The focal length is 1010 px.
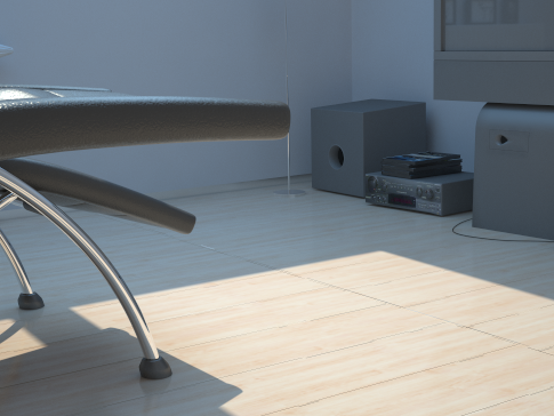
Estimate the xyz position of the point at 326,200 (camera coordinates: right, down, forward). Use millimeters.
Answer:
(229, -36, 4748)

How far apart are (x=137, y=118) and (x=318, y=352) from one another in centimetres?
140

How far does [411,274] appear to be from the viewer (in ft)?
10.8

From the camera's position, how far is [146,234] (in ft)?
13.2

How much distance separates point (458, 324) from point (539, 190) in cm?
122

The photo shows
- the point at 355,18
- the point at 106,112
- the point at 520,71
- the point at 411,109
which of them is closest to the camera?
the point at 106,112

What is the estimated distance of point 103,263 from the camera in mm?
2239

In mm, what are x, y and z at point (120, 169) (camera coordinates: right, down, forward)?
(-731, -179, 4710)

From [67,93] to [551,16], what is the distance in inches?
96.8

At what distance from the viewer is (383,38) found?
5.21 m

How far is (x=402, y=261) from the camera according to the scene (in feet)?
11.4

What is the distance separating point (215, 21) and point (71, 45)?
0.77 metres

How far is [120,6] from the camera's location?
181 inches

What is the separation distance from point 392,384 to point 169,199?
2.73 metres

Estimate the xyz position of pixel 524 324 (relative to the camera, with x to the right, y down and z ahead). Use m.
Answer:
(0.66, 0.31, 2.73)

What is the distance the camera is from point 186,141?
1.30 m

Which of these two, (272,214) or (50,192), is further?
(272,214)

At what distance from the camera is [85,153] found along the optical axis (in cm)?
459

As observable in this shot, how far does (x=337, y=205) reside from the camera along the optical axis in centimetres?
462

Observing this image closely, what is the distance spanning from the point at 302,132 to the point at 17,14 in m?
1.64

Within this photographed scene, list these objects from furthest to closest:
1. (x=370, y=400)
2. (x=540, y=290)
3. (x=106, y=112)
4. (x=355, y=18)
(x=355, y=18)
(x=540, y=290)
(x=370, y=400)
(x=106, y=112)

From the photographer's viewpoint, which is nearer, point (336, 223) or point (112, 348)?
point (112, 348)

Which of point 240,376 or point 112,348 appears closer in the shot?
point 240,376
